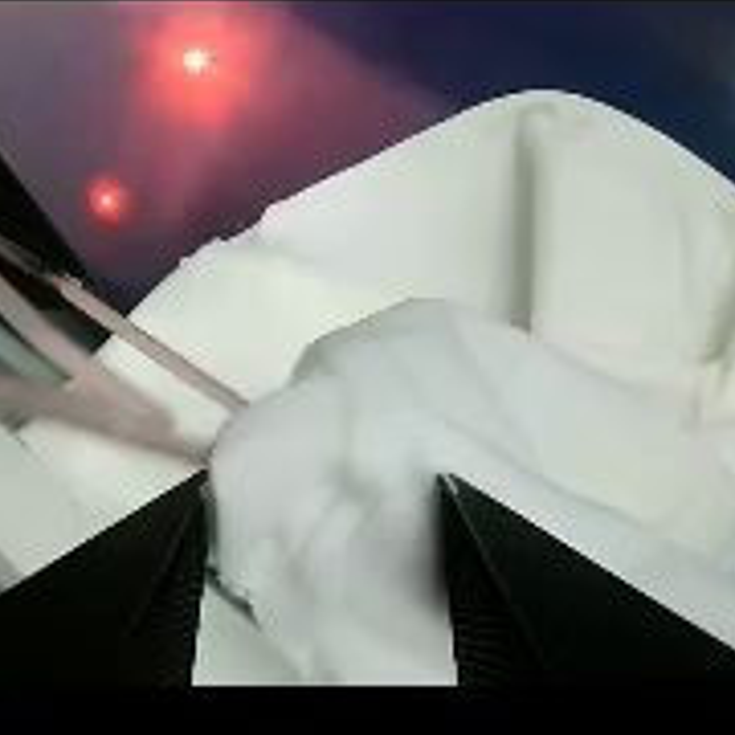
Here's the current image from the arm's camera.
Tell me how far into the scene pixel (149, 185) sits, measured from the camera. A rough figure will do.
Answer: 20in
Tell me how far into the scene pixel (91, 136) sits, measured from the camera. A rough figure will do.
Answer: 21in
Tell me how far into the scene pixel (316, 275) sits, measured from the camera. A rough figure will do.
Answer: 20in
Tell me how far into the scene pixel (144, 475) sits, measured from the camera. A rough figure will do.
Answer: 20in
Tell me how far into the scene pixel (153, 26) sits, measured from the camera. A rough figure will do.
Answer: 20in
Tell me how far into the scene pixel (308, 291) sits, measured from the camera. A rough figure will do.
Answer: 20in
